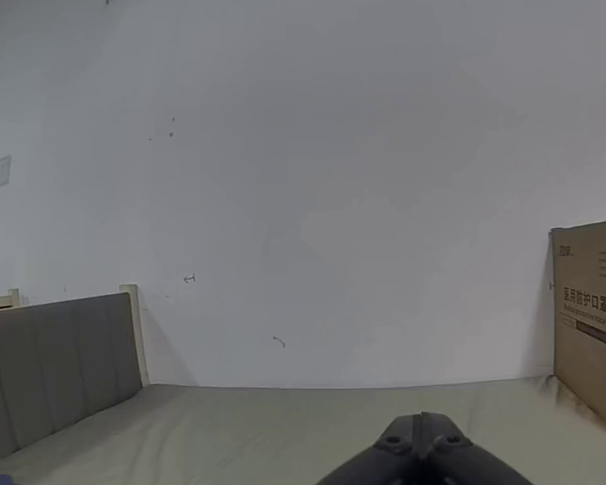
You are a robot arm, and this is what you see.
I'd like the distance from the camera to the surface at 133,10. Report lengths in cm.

156.0

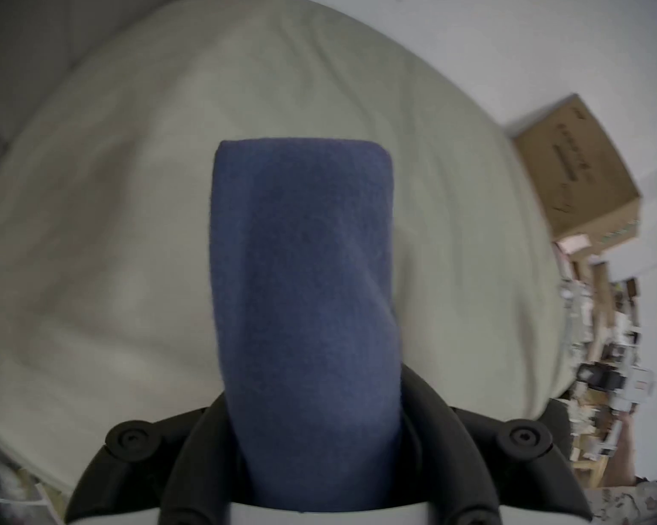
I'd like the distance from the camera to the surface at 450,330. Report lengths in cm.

29.3

